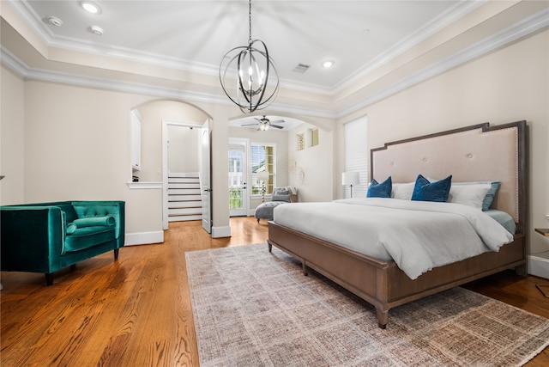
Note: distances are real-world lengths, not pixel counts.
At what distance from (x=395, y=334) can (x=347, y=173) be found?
10.7 ft

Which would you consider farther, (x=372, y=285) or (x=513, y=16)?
(x=513, y=16)

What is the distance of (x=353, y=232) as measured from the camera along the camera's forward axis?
6.04ft

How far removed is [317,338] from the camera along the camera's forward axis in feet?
4.89

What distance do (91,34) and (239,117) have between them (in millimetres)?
2490

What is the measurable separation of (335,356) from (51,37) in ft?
15.3

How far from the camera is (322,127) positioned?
5500mm

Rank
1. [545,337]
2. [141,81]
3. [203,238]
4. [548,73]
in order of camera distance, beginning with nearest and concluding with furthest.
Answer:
[545,337], [548,73], [141,81], [203,238]

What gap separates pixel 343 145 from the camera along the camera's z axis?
17.5ft

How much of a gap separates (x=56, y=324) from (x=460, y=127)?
4.58 metres

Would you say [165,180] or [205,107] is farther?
[165,180]

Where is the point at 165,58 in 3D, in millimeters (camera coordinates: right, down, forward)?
(-1668, -1925, 3582)

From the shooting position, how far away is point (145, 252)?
3494 millimetres

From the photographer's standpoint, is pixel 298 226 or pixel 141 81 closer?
pixel 298 226

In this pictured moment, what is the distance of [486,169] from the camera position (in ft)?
8.93

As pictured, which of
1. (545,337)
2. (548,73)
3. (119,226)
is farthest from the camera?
(119,226)

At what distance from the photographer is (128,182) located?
12.6 feet

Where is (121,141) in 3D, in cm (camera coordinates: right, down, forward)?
(-251, -69, 382)

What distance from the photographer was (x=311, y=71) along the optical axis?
4078 mm

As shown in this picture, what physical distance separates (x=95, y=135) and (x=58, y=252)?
2.08 metres

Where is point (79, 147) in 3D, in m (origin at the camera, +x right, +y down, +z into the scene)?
(-3.00, -0.55, 3.58)

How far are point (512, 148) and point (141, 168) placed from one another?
6.51 meters

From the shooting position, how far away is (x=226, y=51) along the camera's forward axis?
3455 mm
